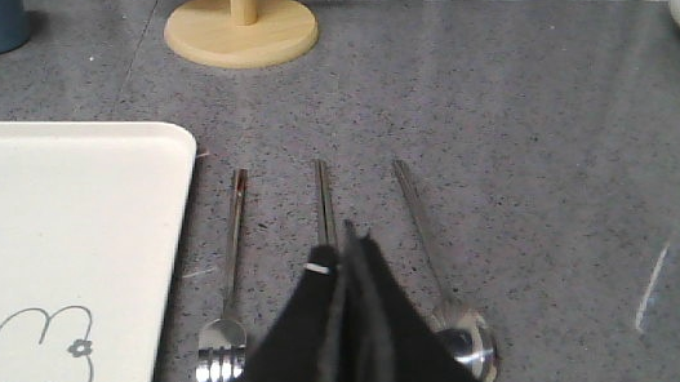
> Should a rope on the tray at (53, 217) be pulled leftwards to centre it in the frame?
No
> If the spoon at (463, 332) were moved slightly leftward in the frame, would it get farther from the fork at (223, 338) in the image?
No
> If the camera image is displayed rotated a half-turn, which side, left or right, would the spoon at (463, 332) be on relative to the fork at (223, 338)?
Left
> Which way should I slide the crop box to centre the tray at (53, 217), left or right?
Left
